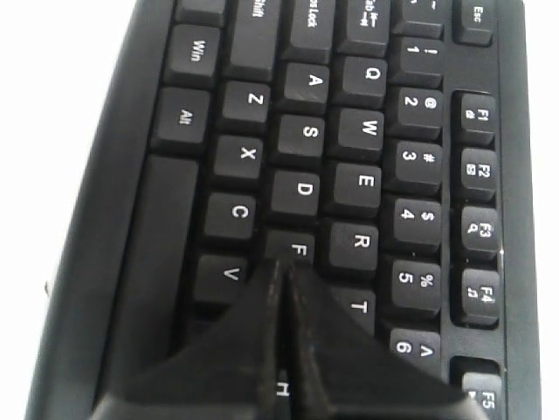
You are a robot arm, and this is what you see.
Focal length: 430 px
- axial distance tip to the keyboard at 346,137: 3.6 centimetres
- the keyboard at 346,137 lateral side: right
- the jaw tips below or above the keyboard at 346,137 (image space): below
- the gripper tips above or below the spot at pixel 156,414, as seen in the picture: above
